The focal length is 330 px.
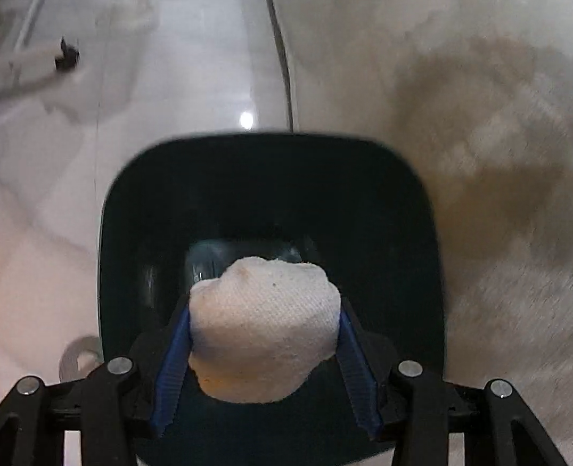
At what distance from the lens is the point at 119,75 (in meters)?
0.472

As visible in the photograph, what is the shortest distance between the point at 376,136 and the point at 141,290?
0.733 feet

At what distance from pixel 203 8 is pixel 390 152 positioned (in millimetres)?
570

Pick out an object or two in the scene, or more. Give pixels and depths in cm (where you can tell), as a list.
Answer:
- clear plastic bottle (212, 261)
- crumpled white tissue wad (263, 329): 9.6 cm
- dark bin (265, 187): 28.7 cm
- grey-sheeted bed (478, 134): 16.1 cm

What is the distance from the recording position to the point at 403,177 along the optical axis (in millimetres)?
223

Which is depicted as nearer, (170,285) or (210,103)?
(170,285)

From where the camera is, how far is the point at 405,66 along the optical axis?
20.2 cm

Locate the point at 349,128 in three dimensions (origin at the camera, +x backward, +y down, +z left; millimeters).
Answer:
(-288, -96, -59)

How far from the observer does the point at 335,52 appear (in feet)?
0.960

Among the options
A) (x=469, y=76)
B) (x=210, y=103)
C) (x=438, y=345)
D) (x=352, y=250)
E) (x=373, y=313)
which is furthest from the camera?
(x=210, y=103)

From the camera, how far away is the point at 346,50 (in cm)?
27.3

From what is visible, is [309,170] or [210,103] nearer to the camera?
[309,170]

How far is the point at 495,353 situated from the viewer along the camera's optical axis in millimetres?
157

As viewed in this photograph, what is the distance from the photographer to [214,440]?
201 mm

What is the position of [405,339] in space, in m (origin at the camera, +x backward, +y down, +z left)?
(-0.241, 0.085, -0.096)

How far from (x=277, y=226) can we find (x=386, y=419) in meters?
0.349

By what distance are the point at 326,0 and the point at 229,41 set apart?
306 millimetres

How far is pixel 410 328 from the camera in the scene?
0.235 meters
